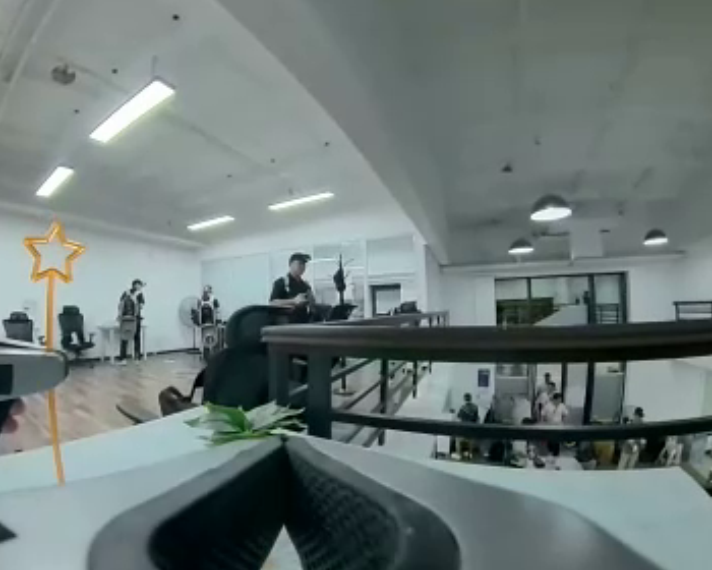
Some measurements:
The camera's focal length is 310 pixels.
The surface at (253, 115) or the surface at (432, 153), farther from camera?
the surface at (432, 153)

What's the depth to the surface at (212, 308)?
4.48 metres

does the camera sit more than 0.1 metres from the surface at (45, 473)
yes

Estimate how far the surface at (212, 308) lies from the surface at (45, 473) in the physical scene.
4.51 metres

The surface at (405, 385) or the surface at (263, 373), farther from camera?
the surface at (405, 385)

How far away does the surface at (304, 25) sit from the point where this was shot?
1.02 metres

